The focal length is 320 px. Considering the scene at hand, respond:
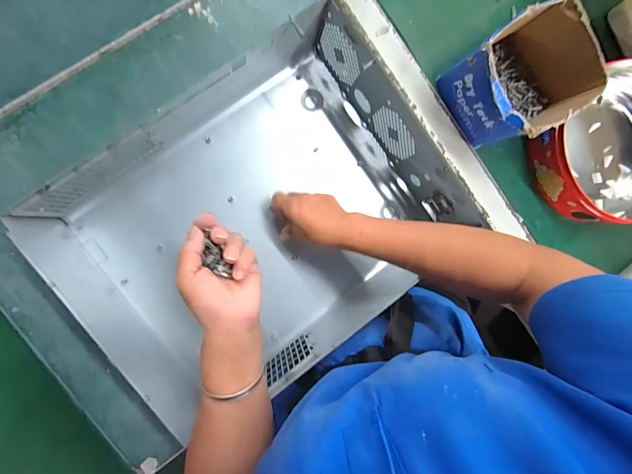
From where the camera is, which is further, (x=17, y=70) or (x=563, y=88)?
(x=563, y=88)

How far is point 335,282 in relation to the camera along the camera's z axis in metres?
0.474

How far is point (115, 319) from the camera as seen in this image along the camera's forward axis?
37.4 cm

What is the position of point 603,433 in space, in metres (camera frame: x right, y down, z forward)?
(0.146, 0.100, 0.174)

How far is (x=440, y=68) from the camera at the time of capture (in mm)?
505

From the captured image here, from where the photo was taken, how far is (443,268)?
320 mm

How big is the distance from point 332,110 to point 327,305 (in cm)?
28.4

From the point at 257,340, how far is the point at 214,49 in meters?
0.394

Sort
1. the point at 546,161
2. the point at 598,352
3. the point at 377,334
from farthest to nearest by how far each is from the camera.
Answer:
the point at 546,161
the point at 377,334
the point at 598,352

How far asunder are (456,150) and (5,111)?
63.0cm

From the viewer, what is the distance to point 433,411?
0.675ft

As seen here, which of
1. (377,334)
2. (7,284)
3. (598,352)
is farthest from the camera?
(7,284)

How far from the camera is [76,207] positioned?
0.405m

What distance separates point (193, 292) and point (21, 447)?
4.738 ft

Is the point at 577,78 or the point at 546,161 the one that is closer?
the point at 577,78

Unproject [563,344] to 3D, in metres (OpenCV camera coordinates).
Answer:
(0.167, 0.072, 0.229)

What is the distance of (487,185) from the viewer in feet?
1.700

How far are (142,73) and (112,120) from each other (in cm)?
7.7

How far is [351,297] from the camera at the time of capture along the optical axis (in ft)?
1.493

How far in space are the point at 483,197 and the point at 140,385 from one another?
0.530 metres

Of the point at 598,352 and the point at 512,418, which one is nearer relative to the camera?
the point at 512,418

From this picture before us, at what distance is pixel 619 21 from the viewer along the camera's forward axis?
53.2cm

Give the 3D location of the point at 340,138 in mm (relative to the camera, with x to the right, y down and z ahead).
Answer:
(35, -143, 464)
